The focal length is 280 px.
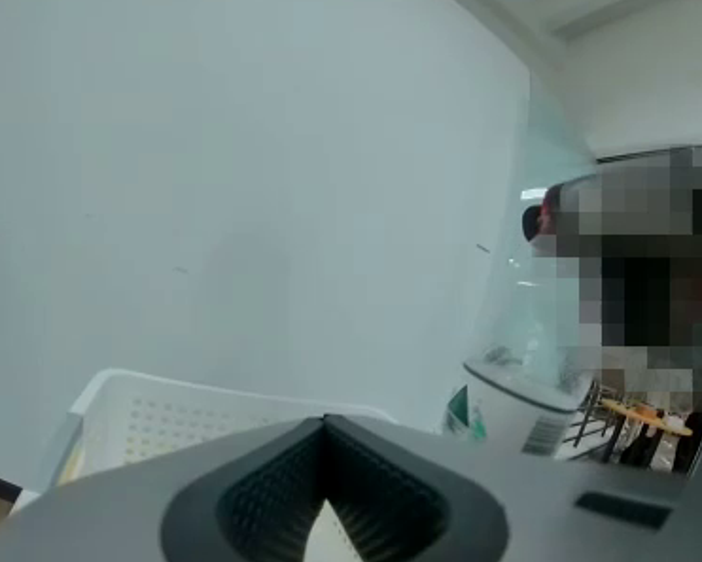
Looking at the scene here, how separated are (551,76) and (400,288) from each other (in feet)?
7.015

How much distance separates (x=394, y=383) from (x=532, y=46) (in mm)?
2365

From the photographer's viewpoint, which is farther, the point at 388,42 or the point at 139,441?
the point at 388,42

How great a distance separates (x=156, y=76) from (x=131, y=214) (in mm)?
388

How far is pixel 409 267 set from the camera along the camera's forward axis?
3.201 ft

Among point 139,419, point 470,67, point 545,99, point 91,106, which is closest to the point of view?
point 139,419

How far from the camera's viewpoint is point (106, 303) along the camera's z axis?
0.588 m

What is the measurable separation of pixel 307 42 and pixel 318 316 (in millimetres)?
862

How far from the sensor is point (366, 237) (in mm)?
889

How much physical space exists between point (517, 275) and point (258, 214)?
42.05 inches

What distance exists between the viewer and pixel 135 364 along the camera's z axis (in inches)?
24.93

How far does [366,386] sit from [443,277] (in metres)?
0.487

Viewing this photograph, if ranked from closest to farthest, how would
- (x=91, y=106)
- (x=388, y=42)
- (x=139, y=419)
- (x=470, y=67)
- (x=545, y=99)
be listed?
1. (x=139, y=419)
2. (x=91, y=106)
3. (x=388, y=42)
4. (x=470, y=67)
5. (x=545, y=99)

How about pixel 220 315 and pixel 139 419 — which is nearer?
pixel 139 419

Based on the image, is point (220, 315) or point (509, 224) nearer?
point (220, 315)

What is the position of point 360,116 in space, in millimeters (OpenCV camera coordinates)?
(37, -521, 831)

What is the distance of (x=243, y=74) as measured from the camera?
66.3cm

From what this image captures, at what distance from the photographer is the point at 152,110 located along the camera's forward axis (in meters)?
0.576

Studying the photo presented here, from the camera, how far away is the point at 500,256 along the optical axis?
118.3 cm

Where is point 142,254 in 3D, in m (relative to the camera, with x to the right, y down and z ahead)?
(-0.529, -0.067, 0.619)

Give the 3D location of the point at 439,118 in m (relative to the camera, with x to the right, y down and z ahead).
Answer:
(0.340, -0.604, 0.967)

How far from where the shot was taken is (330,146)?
2.631 ft

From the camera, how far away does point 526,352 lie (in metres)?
1.215
